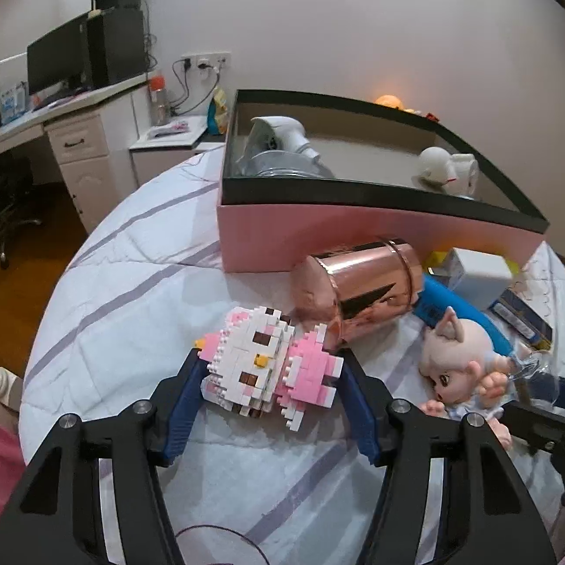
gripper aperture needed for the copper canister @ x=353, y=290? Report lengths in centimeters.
It measures about 3.8 cm.
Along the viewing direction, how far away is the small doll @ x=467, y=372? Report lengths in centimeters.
I'd say 8.9 cm.
